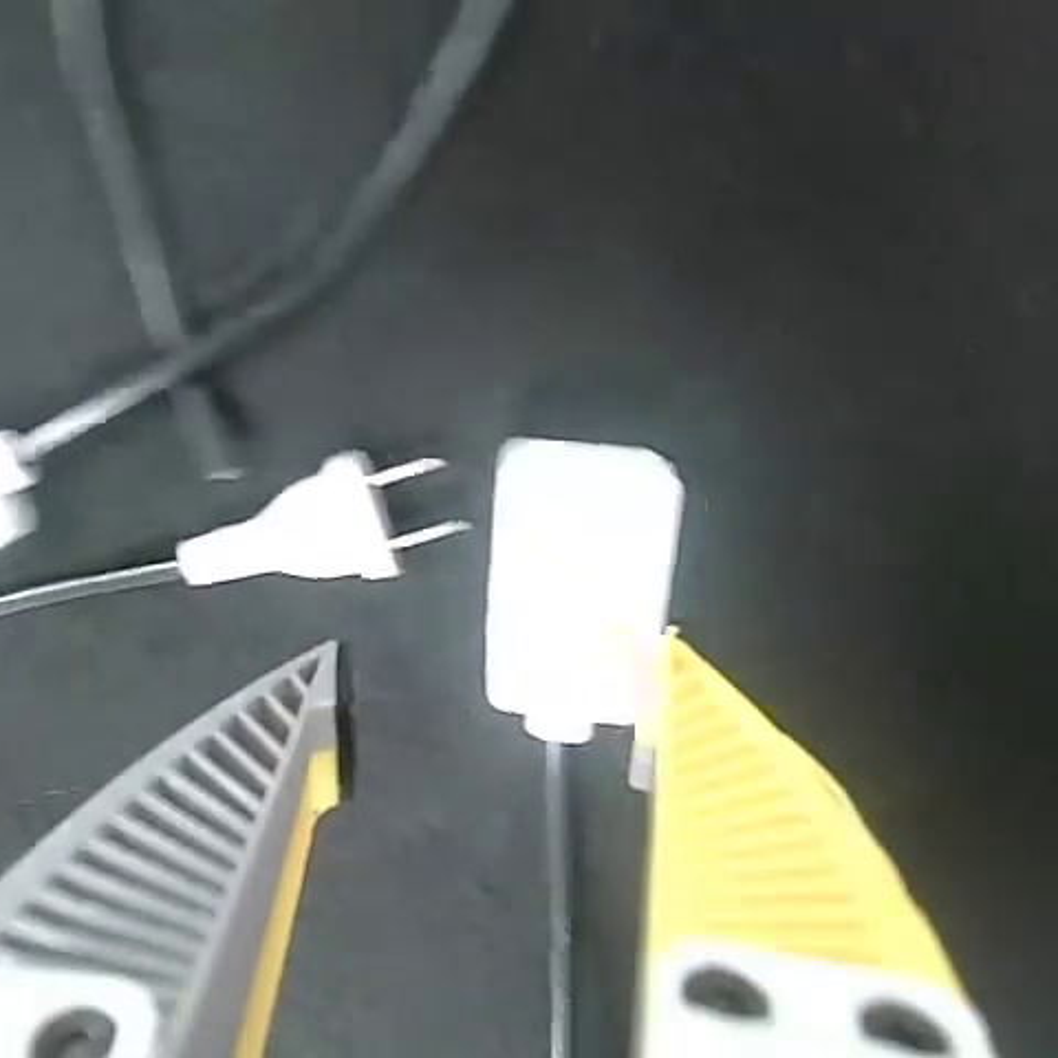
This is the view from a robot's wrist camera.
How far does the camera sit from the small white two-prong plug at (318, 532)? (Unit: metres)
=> 0.186
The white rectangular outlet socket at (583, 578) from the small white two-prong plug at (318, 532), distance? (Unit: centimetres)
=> 4.9
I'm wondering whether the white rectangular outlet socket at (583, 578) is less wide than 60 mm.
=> Yes.
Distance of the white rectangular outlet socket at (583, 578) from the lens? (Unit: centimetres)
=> 17.4
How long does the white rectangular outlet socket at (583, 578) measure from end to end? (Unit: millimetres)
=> 58
